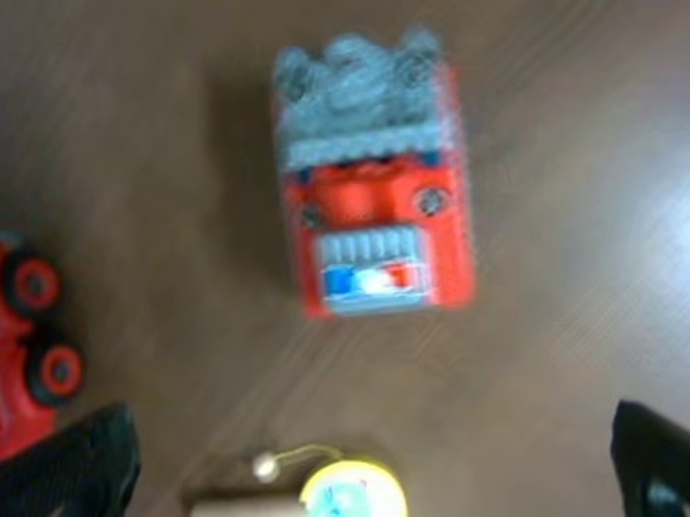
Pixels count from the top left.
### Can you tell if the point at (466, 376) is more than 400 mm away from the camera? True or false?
false

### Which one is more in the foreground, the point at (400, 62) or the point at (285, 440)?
the point at (400, 62)

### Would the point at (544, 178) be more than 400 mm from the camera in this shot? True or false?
false

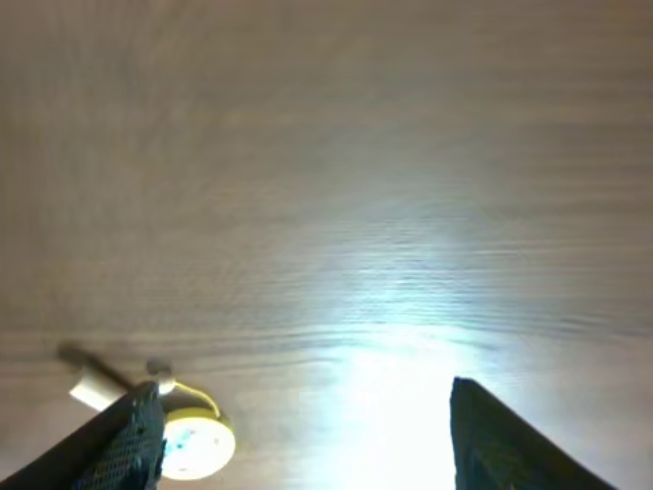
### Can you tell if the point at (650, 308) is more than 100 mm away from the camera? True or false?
true

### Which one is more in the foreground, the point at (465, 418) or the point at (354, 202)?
the point at (465, 418)

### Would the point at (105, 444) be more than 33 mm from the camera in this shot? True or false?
true

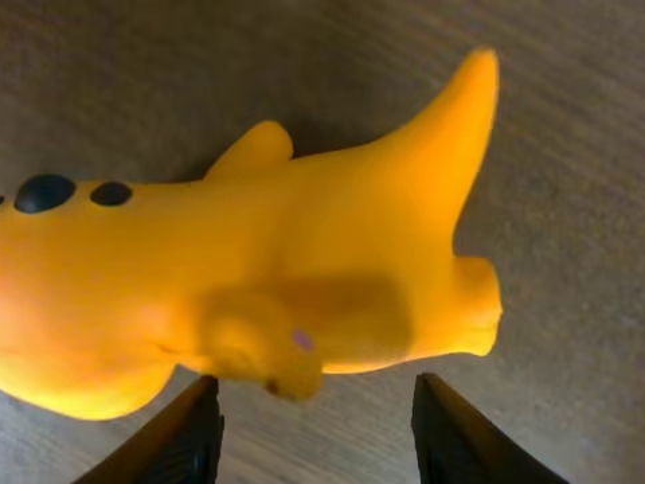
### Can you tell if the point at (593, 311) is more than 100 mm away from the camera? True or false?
true

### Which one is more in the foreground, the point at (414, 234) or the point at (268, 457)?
the point at (414, 234)

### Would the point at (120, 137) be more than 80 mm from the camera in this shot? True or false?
true

